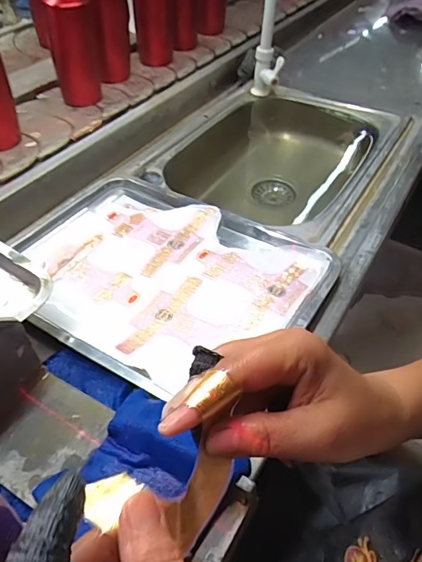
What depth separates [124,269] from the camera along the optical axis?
1.859ft

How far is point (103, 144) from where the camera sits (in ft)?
2.576

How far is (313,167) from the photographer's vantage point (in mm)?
906

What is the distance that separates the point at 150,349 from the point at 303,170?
595 millimetres

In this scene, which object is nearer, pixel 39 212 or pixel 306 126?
pixel 39 212

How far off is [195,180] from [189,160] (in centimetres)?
4.3

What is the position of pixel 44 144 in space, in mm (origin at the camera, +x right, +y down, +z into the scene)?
(-276, -226, 744)

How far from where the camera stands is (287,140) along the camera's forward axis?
87.9 centimetres

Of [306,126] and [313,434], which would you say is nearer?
[313,434]

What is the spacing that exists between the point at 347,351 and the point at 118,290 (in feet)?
2.210

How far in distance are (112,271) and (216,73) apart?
0.650 meters

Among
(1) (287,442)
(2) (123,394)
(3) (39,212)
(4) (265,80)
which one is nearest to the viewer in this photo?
(1) (287,442)

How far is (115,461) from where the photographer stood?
363 millimetres

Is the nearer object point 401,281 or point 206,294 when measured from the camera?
point 206,294

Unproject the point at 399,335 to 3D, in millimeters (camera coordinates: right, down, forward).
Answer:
(441, 129, 1051)

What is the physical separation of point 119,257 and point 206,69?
0.626 metres

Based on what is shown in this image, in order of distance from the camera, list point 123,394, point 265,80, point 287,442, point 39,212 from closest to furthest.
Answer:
point 287,442 → point 123,394 → point 39,212 → point 265,80

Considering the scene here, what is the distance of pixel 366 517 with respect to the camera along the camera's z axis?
31.5cm

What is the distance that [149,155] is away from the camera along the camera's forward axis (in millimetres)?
780

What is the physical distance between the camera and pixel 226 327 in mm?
499

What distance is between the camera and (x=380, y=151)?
77.6 cm

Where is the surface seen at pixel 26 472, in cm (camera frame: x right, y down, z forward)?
(-15.4, 16.1, 37.8)

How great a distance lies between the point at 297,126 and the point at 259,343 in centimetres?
85.5
